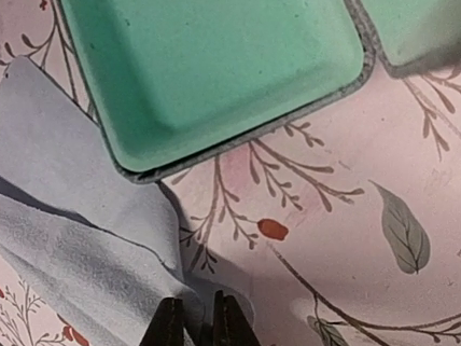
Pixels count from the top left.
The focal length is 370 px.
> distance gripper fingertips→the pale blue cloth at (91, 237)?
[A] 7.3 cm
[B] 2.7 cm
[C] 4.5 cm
C
